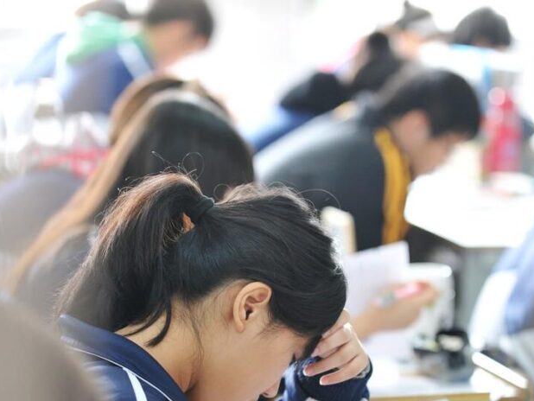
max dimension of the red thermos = 21 cm
